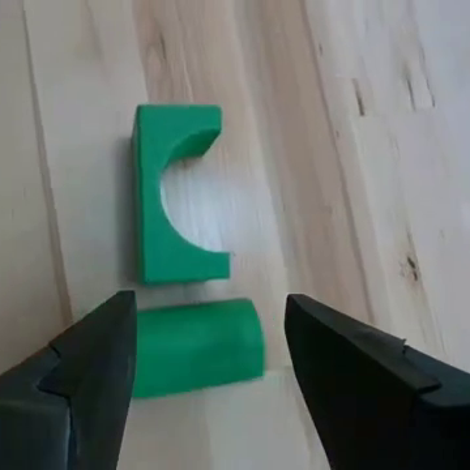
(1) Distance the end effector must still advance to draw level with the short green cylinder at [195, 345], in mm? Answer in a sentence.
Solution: In the pointing direction, the distance still to close between the jaws and the short green cylinder at [195, 345] is 20 mm.
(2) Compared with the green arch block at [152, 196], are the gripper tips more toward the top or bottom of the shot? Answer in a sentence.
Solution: The gripper tips are closer to the bottom edge than the green arch block at [152, 196].
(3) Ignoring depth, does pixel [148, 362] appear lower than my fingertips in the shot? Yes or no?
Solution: Yes.
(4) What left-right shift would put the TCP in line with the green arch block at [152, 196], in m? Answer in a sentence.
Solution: The sideways correction needed to align the end effector with the green arch block at [152, 196] is 0.019 m to the left.
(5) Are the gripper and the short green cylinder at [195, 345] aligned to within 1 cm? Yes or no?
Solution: No
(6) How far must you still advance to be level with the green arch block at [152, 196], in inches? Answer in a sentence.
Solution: Along the tool axis, the green arch block at [152, 196] sits beyond the tool tip by 1.6 in.
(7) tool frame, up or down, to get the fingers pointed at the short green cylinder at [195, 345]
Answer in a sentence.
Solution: For pointing at the short green cylinder at [195, 345], the required vertical shift in the end effector's frame is down.
